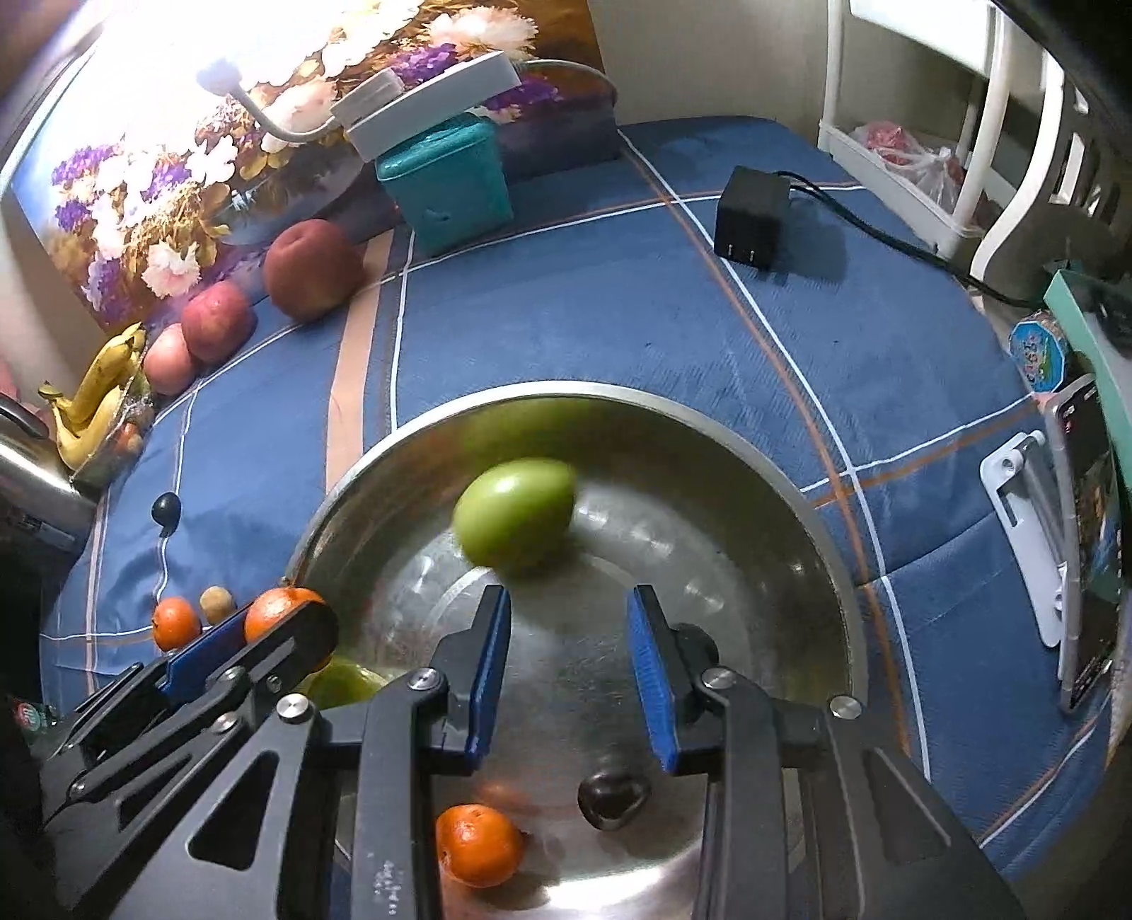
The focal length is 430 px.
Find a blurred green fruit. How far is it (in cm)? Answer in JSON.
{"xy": [512, 512], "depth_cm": 15.2}
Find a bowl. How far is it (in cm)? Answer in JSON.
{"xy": [566, 388], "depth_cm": 16.9}
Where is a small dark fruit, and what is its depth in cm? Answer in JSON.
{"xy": [611, 800], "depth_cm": 11.9}
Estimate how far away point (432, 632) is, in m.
0.176
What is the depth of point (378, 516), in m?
0.183
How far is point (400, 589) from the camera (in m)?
0.185
